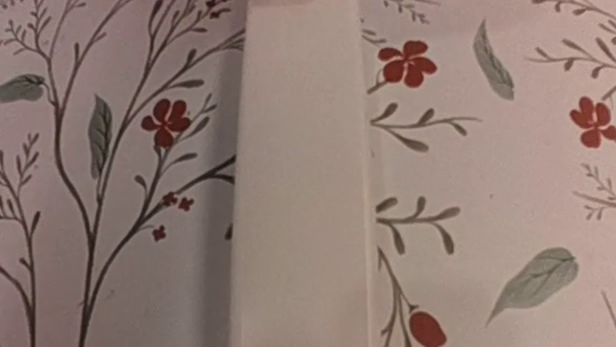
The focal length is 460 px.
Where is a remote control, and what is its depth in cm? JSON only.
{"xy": [302, 219], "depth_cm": 8.8}
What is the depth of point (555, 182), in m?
0.116
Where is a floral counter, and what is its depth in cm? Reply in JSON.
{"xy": [522, 112], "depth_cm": 12.3}
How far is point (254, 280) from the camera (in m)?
0.085
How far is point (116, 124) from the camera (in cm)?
12.7
